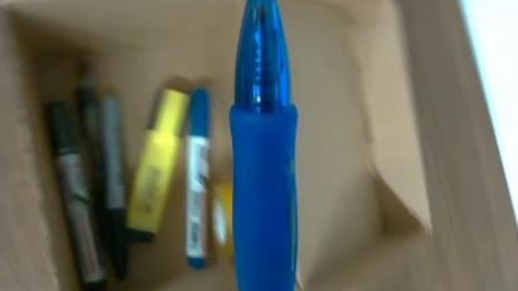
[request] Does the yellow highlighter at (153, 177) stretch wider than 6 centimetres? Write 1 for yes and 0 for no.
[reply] 0
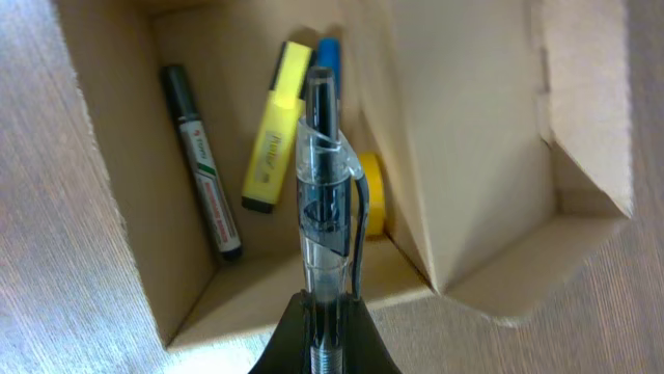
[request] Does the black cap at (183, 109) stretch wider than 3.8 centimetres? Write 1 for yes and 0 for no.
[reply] 0
